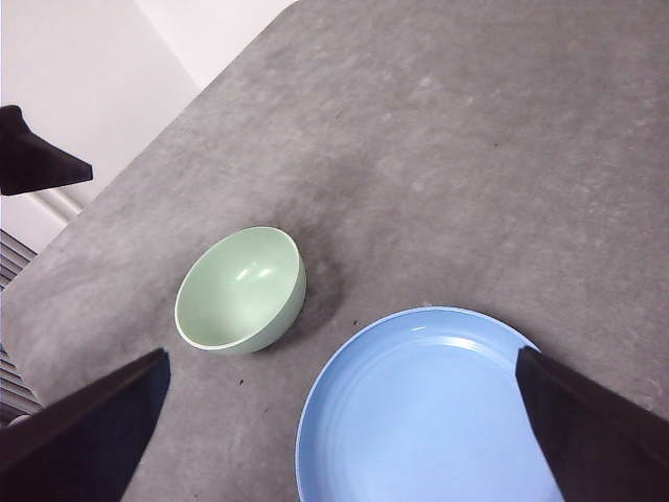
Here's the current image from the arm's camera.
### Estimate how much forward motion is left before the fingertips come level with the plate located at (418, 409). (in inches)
~7.5in

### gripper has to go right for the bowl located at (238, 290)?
no

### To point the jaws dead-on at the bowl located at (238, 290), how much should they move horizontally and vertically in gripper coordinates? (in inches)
left: 4.6in / down: 6.3in

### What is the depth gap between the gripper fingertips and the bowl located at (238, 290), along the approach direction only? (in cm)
~36.8cm

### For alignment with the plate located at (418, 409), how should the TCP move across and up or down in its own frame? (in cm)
right: 5.8cm / down: 17.4cm

